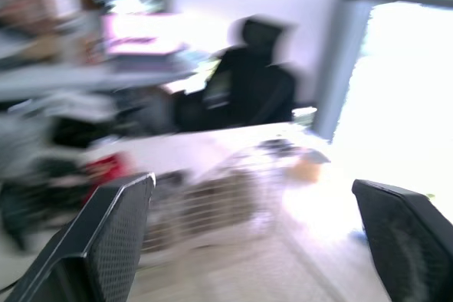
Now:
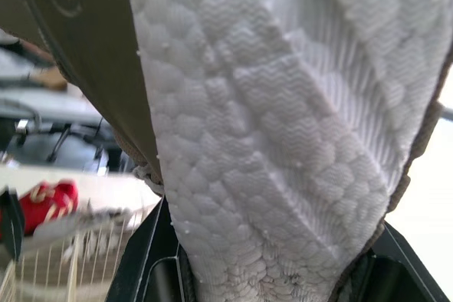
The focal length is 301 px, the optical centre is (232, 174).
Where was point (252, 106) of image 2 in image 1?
out of view
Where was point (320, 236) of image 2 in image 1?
out of view
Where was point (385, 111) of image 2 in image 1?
out of view
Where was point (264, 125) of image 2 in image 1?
out of view
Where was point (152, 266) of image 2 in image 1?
on the gripper
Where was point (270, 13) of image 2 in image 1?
out of view
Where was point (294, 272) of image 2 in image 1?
out of view
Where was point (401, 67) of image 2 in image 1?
out of view
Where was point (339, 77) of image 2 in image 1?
out of view
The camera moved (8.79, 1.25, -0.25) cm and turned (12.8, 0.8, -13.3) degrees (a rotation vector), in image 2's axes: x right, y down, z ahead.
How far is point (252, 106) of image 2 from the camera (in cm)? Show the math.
Same point in image 1: out of view, so can't triangulate
Depth by eye ≈ 6.3 cm
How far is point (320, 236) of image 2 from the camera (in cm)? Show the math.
Same point in image 1: out of view, so can't triangulate
Depth by eye ≈ 6.1 cm
